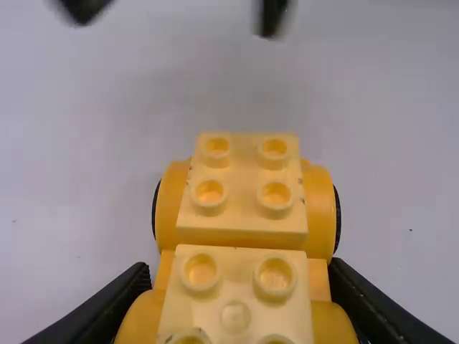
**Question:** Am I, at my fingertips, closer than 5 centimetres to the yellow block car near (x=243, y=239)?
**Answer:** Yes.

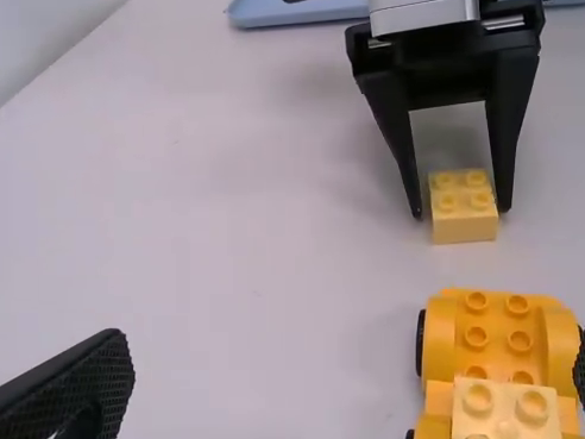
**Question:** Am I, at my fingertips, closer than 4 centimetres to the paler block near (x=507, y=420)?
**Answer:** No.

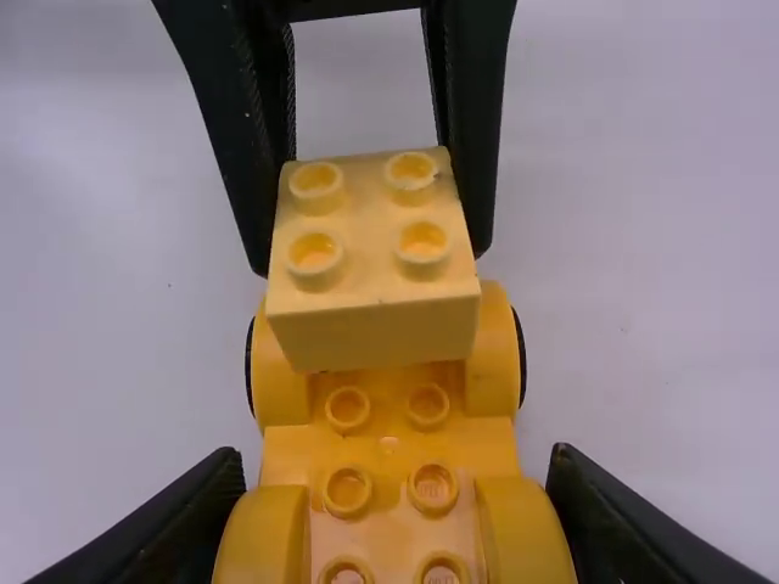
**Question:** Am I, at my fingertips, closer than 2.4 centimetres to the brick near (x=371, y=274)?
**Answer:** No.

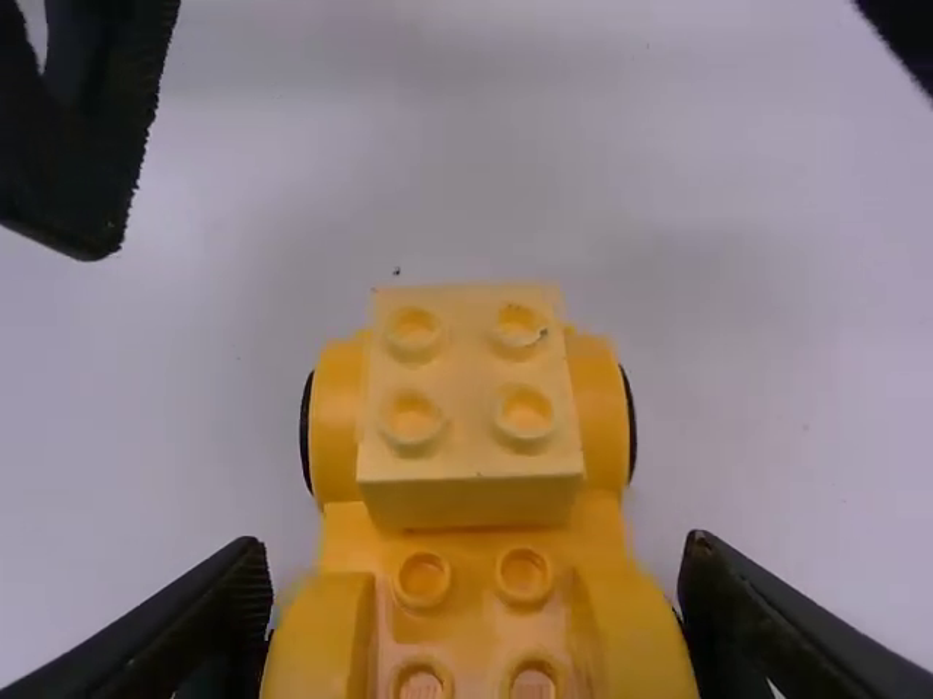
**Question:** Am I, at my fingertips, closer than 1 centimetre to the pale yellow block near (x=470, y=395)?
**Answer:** No.

